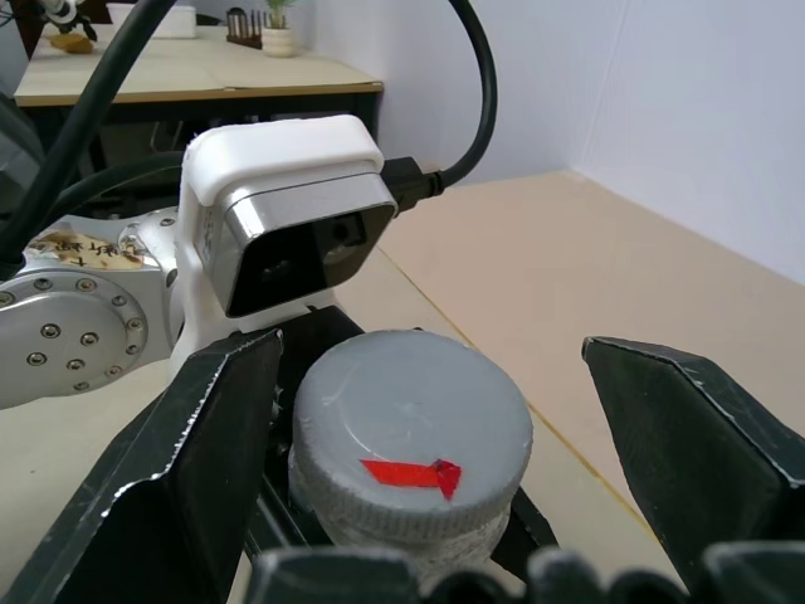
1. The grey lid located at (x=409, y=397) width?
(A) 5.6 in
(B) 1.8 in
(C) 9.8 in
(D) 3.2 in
B
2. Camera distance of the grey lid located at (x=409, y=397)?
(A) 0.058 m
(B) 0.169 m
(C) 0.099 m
C
